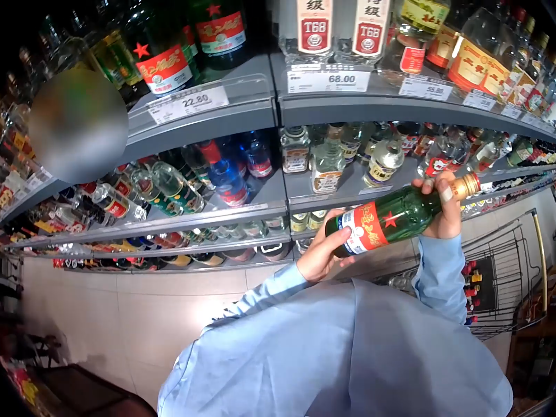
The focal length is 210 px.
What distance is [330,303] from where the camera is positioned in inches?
9.38

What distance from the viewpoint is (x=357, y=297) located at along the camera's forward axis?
0.248 metres

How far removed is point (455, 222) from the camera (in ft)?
0.676

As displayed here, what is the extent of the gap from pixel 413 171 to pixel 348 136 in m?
0.277

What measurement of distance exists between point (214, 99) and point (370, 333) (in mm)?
332

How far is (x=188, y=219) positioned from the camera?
1.964 feet

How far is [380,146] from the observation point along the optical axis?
44.1cm

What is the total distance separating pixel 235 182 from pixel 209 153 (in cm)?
10.6

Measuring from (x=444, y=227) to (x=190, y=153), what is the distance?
50.1 cm

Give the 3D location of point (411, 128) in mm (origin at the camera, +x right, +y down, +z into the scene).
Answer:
(350, -212, 454)

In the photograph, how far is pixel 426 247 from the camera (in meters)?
0.257

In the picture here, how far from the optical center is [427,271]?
0.870ft

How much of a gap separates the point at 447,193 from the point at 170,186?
581 millimetres

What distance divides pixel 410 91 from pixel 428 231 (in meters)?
0.202

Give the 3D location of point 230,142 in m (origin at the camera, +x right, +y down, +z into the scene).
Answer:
(-0.111, -0.152, 0.467)

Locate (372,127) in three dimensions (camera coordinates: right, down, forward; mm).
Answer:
(234, -201, 468)

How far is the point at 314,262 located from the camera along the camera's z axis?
31.7 cm

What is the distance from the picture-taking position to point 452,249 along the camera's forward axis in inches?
8.56
